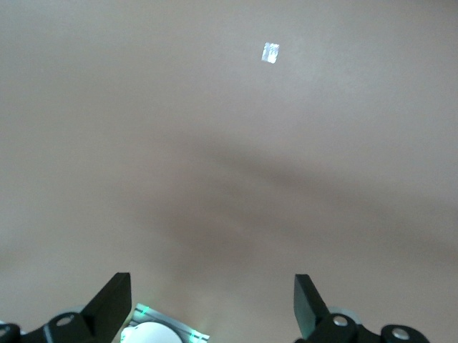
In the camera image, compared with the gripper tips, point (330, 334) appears lower.
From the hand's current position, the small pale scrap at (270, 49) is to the right.
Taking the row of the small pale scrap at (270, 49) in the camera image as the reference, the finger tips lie below it.
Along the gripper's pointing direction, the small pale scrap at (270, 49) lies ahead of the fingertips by 34.9 centimeters.
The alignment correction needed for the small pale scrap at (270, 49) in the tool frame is 8.0 centimeters right and 25.4 centimeters up.
